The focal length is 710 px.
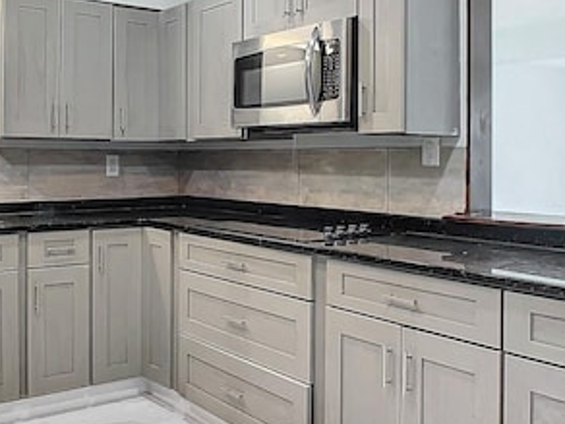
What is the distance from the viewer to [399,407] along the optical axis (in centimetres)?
235

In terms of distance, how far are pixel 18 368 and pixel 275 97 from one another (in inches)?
69.9

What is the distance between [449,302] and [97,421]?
76.4 inches

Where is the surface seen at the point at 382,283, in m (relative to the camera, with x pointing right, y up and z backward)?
(0.33, -0.24, -2.41)

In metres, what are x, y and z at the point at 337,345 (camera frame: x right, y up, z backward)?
(0.19, -0.48, -2.59)

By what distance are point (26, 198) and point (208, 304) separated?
1364mm

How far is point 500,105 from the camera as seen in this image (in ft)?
24.6

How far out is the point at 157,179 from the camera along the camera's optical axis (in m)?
4.52

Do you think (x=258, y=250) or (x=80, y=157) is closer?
(x=258, y=250)

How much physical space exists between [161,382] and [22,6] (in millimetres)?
2070

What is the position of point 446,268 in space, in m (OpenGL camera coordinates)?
(0.49, -0.17, -2.20)

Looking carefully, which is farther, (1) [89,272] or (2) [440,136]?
(1) [89,272]

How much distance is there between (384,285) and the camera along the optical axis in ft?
7.87

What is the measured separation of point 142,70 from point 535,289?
108 inches

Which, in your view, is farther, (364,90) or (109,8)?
(109,8)

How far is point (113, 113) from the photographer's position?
3.90m

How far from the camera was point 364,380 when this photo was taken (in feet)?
8.16

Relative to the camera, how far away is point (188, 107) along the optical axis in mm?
3841

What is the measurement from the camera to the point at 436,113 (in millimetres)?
2801

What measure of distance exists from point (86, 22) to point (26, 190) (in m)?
1.01

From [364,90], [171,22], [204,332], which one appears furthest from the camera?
[171,22]

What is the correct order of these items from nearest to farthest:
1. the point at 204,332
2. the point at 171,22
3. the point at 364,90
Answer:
the point at 364,90
the point at 204,332
the point at 171,22

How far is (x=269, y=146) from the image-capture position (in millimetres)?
3874
